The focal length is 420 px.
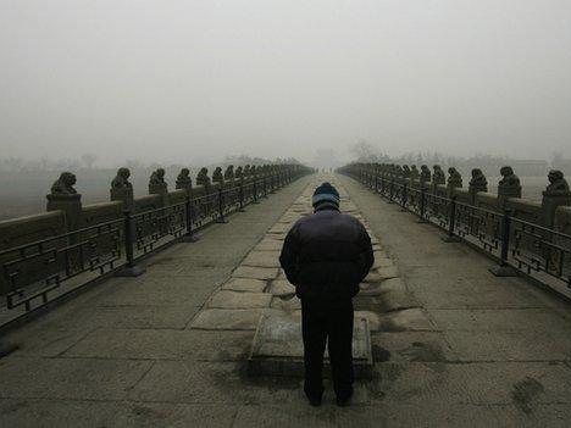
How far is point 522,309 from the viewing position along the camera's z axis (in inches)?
197

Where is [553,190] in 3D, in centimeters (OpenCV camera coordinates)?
(459, -40, 684)

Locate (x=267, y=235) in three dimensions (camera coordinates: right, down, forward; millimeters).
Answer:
(-430, 561, 10803)

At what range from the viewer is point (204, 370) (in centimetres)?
382

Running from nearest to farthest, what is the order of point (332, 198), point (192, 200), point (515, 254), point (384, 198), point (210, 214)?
point (332, 198) < point (515, 254) < point (192, 200) < point (210, 214) < point (384, 198)

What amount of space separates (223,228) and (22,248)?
731 centimetres

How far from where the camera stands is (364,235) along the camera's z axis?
10.3ft

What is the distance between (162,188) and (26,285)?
498cm

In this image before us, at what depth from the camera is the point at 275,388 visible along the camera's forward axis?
11.3ft

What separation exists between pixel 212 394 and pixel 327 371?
3.13 ft

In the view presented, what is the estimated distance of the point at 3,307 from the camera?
211 inches

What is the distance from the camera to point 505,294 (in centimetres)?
561

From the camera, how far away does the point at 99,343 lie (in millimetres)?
4499

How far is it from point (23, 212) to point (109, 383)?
73.8 m

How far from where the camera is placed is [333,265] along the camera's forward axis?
3.00 m

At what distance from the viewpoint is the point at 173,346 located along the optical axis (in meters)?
4.35

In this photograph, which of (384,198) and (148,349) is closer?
(148,349)

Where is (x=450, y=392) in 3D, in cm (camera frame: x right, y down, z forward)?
(132, 143, 326)

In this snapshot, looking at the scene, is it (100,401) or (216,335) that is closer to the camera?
(100,401)

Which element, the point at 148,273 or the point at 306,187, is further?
the point at 306,187

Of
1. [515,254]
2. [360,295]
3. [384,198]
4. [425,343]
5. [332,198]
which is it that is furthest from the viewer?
[384,198]

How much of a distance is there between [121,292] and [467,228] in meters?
7.21

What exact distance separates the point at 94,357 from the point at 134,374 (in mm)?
618
